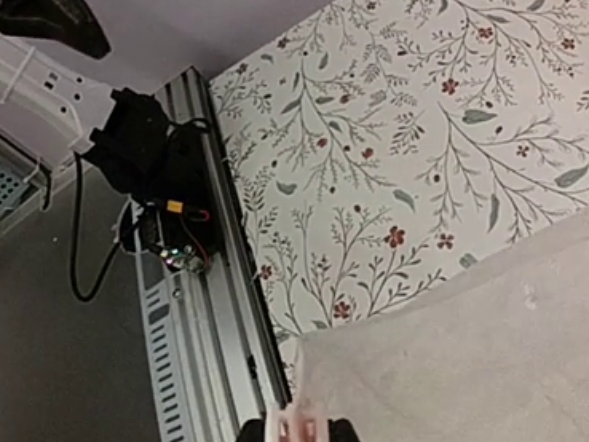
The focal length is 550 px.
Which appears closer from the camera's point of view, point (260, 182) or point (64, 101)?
point (64, 101)

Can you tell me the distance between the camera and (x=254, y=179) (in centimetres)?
57.8

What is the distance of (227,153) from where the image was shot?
0.62 metres

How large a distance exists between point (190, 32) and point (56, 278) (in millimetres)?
377

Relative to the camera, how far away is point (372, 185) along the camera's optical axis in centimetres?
49.9

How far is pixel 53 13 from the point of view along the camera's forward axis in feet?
0.39

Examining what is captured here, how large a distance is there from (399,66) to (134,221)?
358 mm

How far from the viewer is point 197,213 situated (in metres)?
0.56

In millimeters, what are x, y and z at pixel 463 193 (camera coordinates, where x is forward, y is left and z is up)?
(447, -143, 21)

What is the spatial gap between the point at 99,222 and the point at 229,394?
0.32 m

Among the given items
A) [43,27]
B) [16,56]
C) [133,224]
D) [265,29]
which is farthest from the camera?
[265,29]

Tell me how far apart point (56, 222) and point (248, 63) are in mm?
356

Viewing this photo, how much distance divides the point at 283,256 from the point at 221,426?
0.555 feet

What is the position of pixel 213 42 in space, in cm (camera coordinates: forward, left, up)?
(71.6, 11.3, 24.5)

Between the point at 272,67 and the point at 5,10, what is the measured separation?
52.3cm

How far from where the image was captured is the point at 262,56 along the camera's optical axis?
2.208ft

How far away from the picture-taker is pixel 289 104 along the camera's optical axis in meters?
0.60

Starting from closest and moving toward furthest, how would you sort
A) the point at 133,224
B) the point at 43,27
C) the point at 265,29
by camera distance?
the point at 43,27 → the point at 133,224 → the point at 265,29

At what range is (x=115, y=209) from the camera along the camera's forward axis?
2.210 feet

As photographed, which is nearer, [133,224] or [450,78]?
[450,78]

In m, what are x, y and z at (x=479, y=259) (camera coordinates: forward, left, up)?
(0.413, -0.145, -0.032)

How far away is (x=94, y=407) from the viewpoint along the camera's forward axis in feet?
1.77

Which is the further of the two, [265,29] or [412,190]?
[265,29]
